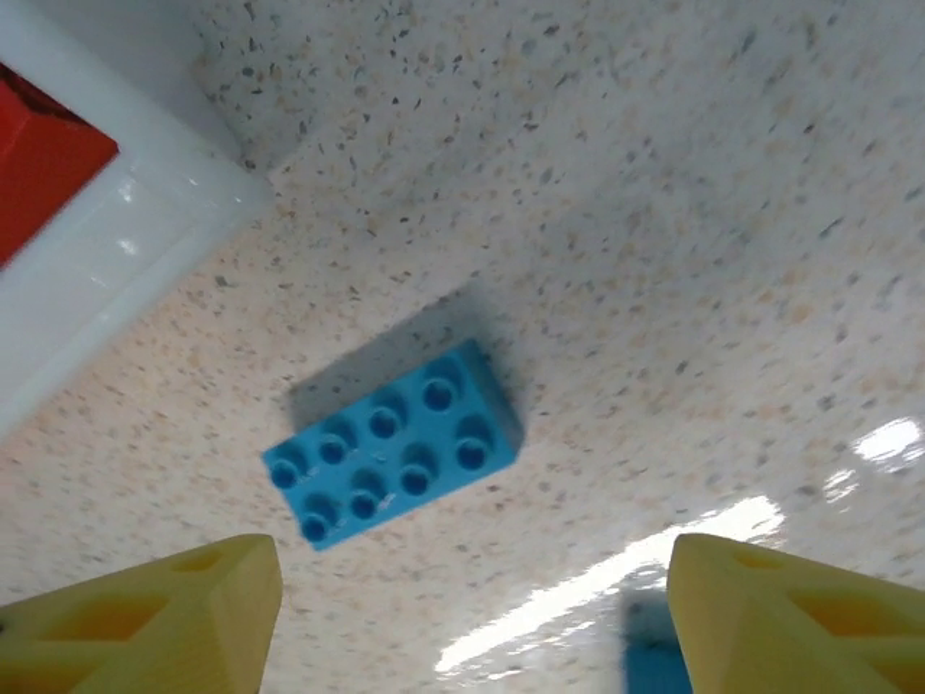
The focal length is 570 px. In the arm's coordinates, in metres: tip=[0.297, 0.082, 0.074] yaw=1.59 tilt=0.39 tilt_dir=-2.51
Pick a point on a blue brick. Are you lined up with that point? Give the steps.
Blue brick: at (435, 430)
Where the gripper would land: (516, 469)
Gap right in the image ≈ -0.020 m
Gap up in the image ≈ 0.009 m
Image right, in the arm's axes = (cos(yaw), sin(yaw)) = (cos(1.59), sin(1.59)) = (-0.019, 1.000)
Image up, in the arm's axes = (-sin(yaw), cos(yaw)) = (-1.000, -0.019)
Move = gap right · image right + gap up · image up = -0.020 · (-0.019, 1.000) + 0.009 · (-1.000, -0.019) = (-0.009, -0.020) m
Target = tip + move = (0.297, 0.082) + (-0.009, -0.020) = (0.288, 0.062) m
Length of the move = √((-0.009)² + (-0.020)²) = 0.022 m
Lined up (within 0.02 m)? 0.022 ≥ 0.02, so no
